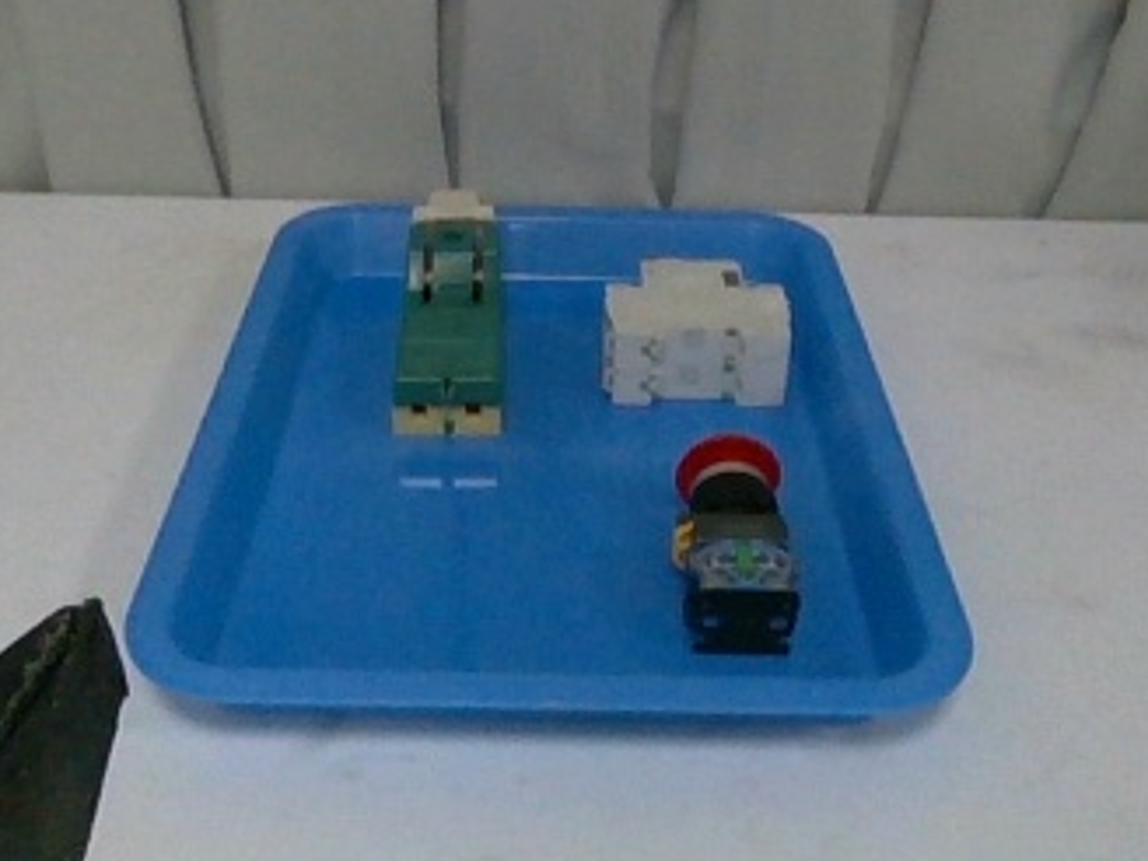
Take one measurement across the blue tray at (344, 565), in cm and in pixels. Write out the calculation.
Actual span ≈ 26.3 cm
Edge pixels: (190, 455), (907, 468)
Span in the image = √((907 - 190)² + (468 - 455)²) = 717 px
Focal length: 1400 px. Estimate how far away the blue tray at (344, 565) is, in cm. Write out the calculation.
Depth = focal length × actual span / span in the image = 1400 × 26.3 / 717 = 51.4 cm
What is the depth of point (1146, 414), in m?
0.599
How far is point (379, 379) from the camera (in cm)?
60.8
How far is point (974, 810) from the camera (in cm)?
41.7
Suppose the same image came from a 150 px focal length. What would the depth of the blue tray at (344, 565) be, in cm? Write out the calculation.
Depth = focal length × actual span / span in the image = 150 × 26.3 / 717 = 5.5 cm
